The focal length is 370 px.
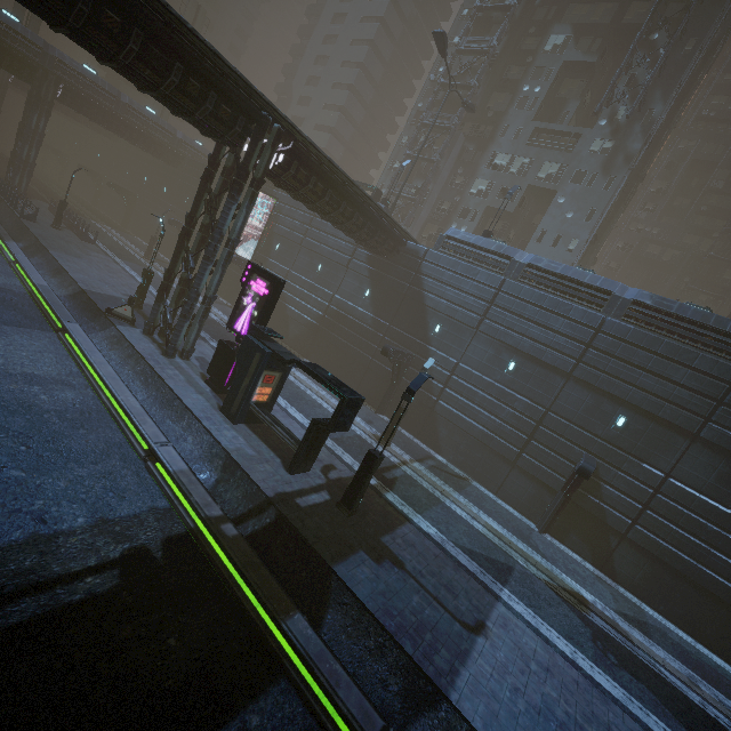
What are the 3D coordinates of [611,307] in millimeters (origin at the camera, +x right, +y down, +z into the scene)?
(13521, -3169, 20078)

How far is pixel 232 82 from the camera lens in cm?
1389

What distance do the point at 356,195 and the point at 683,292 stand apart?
2012 inches

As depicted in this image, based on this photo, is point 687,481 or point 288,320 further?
point 288,320

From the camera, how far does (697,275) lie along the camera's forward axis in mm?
48125

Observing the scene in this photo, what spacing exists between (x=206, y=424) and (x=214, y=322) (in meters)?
15.8

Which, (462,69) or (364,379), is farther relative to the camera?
(462,69)

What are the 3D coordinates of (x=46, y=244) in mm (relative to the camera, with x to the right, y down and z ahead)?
(-22573, -8520, 25844)

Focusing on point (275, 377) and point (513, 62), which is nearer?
point (275, 377)

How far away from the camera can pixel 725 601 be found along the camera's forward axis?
16281 mm

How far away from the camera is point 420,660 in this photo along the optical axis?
28.9ft

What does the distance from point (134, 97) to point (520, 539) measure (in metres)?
77.4

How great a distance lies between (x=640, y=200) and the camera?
52.3 metres

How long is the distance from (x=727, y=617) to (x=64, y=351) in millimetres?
31845

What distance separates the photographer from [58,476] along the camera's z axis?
1011 cm

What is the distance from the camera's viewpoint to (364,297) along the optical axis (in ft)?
93.9

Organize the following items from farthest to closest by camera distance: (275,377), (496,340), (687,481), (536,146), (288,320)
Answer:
1. (536,146)
2. (288,320)
3. (496,340)
4. (687,481)
5. (275,377)

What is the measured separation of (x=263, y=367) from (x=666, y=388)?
763 inches

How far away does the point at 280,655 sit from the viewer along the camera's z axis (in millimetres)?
8297

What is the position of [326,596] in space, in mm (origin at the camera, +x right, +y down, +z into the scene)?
(-1067, 6264, 9898)

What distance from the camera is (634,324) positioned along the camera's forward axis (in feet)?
63.8

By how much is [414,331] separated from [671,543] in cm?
1779

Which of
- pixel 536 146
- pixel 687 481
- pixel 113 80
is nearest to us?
pixel 687 481
